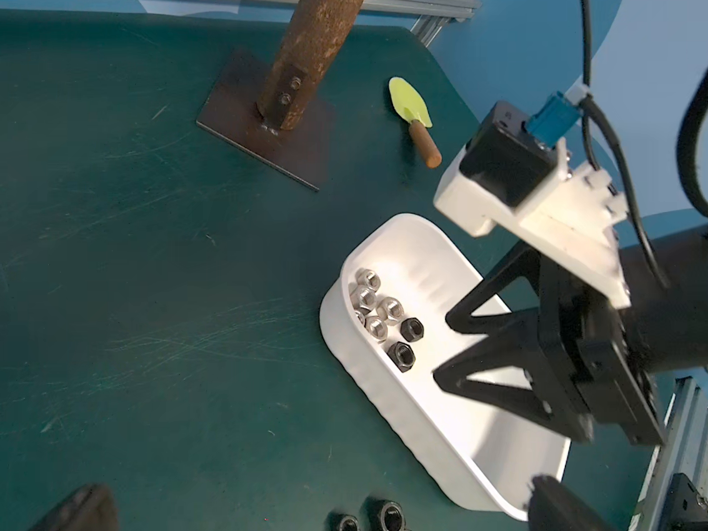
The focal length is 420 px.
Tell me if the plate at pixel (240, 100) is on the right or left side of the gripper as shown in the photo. Left
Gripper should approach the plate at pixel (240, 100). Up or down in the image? Up
